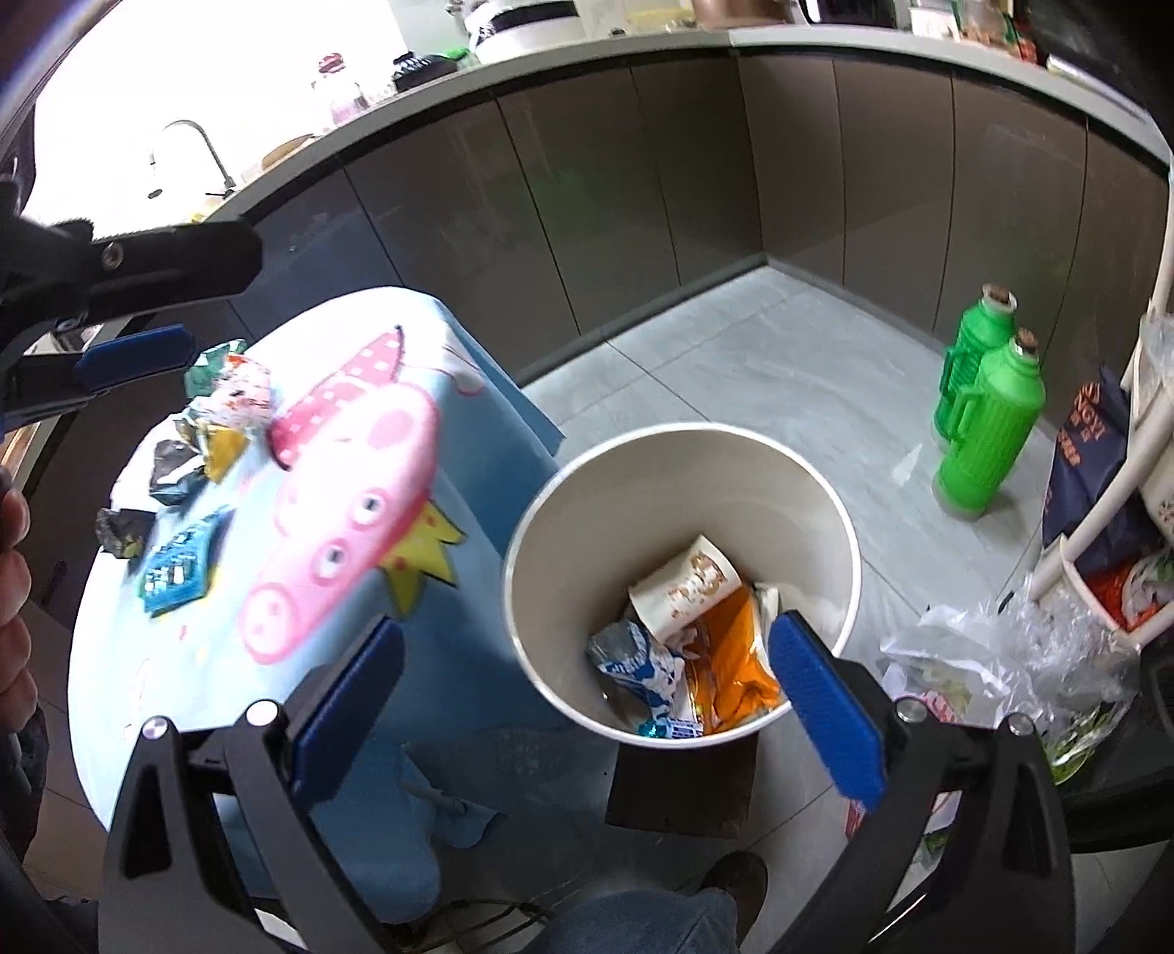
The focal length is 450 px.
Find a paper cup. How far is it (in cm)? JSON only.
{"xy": [683, 591], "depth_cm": 34.5}
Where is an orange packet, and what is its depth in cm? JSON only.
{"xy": [734, 661], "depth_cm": 32.8}
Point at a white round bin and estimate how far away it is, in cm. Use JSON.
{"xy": [690, 470], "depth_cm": 30.9}
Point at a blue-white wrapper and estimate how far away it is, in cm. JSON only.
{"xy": [639, 665], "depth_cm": 31.8}
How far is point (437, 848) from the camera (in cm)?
53.3
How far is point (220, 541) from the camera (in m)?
0.204
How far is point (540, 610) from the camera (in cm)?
28.0
